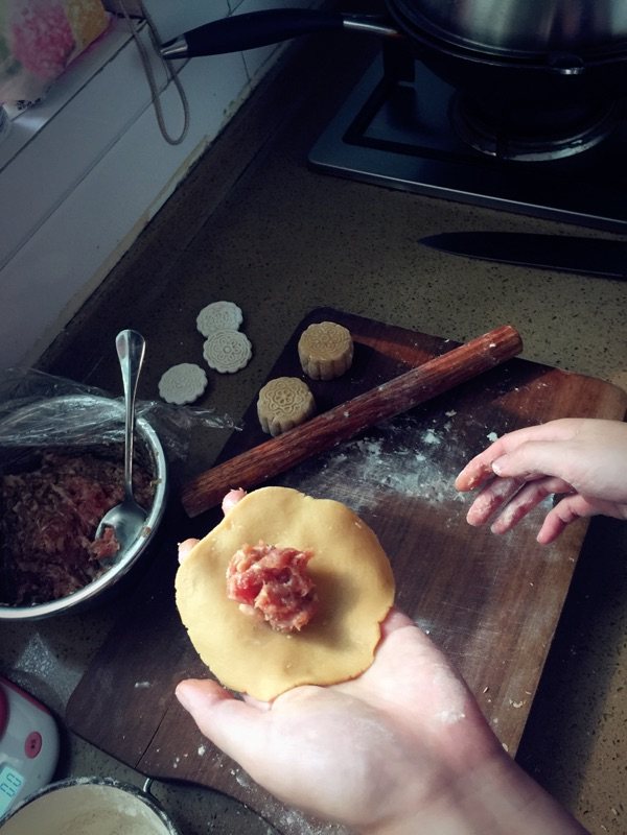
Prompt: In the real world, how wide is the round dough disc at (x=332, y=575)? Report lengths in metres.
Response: About 0.124m.

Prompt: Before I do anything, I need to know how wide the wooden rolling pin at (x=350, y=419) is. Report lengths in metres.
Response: About 0.023m.

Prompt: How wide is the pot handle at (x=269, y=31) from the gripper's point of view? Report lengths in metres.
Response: About 0.027m.

